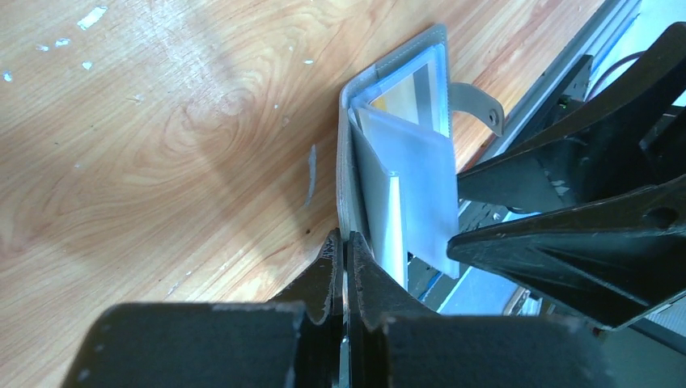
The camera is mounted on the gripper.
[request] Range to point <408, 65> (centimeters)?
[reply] 19.1cm.
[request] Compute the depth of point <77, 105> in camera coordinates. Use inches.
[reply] 4.1in.
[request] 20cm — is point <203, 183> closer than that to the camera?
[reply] Yes.
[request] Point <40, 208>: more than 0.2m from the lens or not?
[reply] No.
